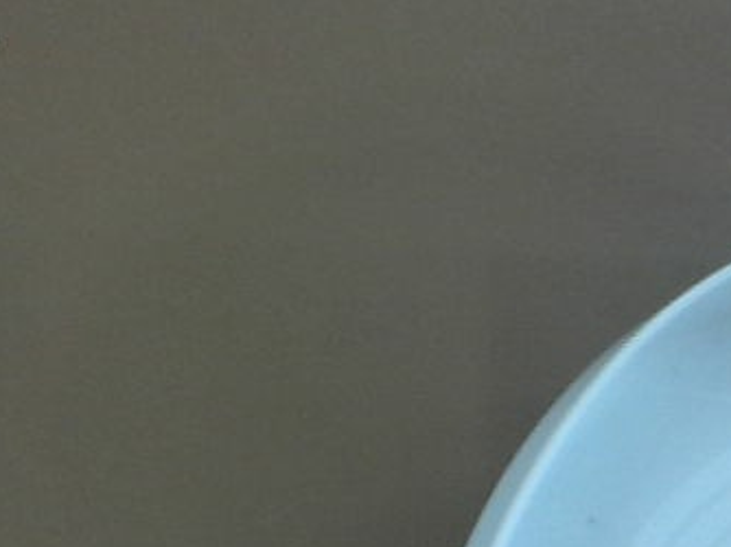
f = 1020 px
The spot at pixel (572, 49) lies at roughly 244 millimetres from the camera.
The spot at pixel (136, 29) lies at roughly 222 millimetres from the camera.
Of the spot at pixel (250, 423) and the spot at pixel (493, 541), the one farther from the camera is the spot at pixel (250, 423).
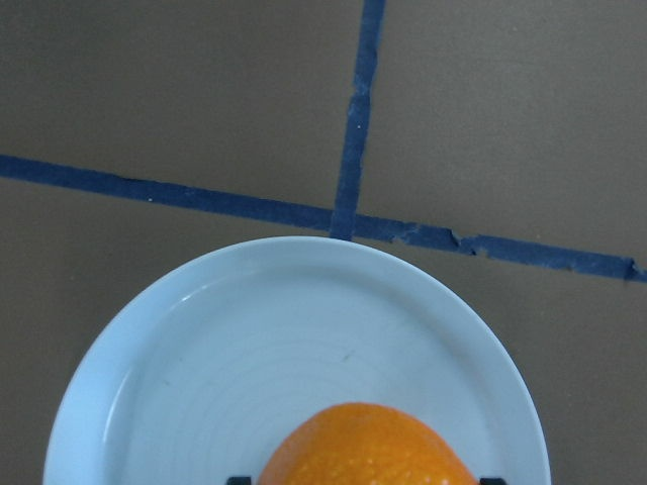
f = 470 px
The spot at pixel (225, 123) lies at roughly 206 millimetres from the camera.
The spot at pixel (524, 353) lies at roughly 195 millimetres from the camera.
